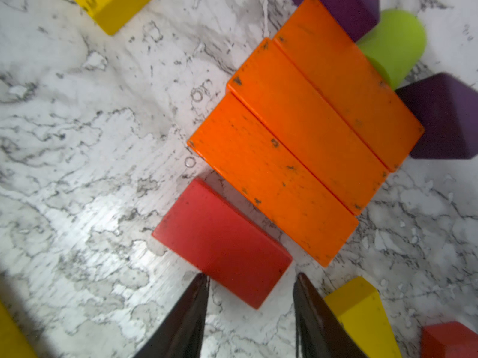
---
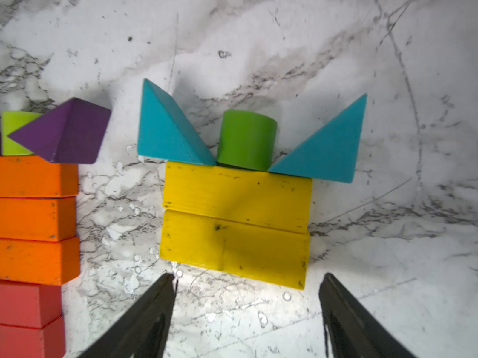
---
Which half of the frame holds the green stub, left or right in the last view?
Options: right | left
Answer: left
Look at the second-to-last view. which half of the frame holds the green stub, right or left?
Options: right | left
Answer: right
